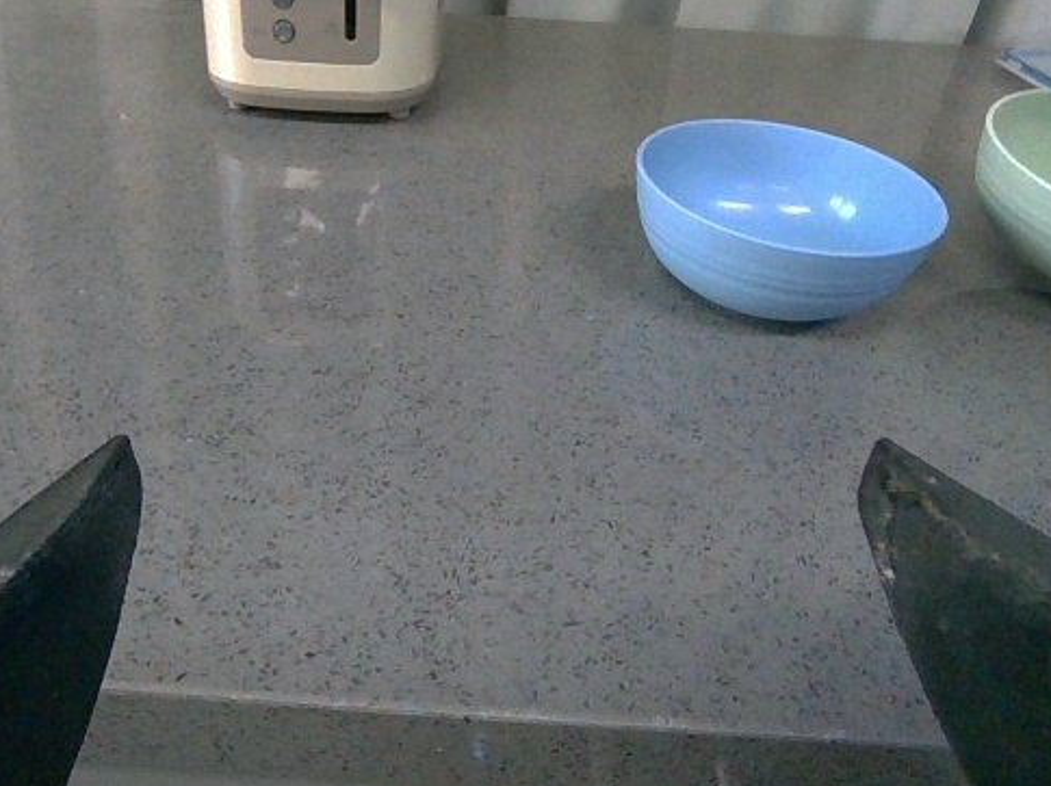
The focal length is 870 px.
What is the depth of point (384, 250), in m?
0.433
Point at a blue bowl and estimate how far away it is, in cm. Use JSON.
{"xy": [785, 221], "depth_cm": 43.6}
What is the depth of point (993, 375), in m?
0.363
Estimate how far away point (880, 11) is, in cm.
78.3
